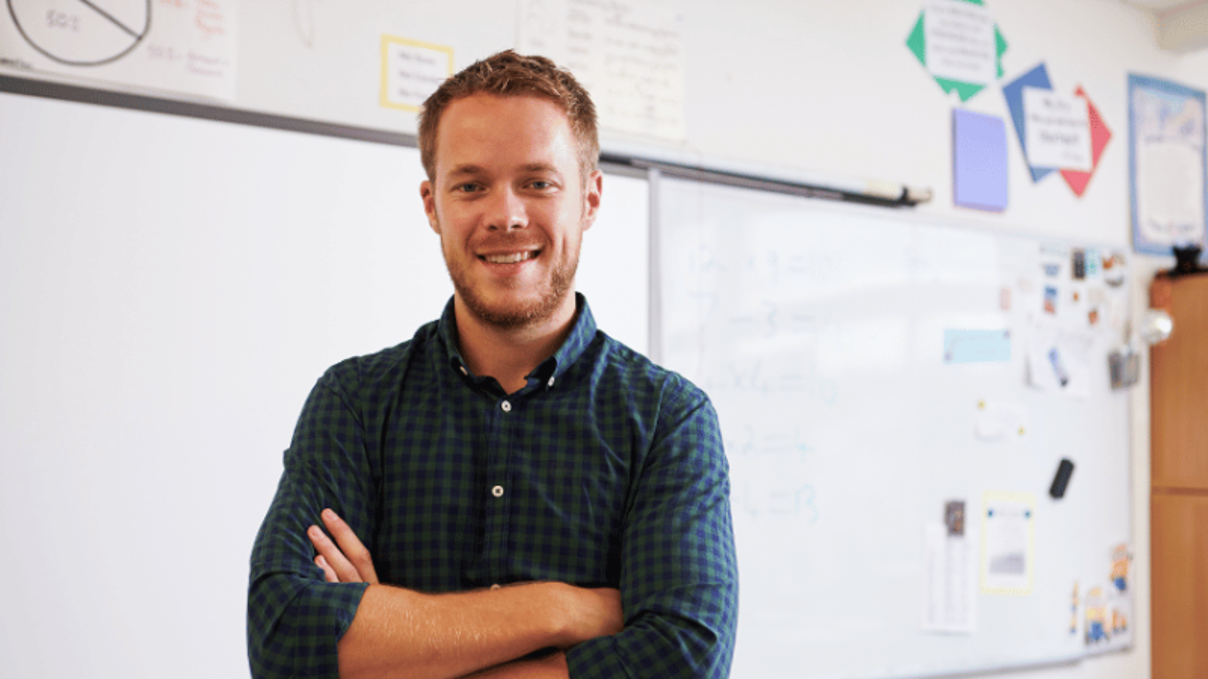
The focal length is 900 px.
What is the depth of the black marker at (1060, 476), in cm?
265.6
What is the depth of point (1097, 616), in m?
2.71
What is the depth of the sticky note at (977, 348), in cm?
255.7
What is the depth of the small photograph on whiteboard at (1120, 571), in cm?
278.9
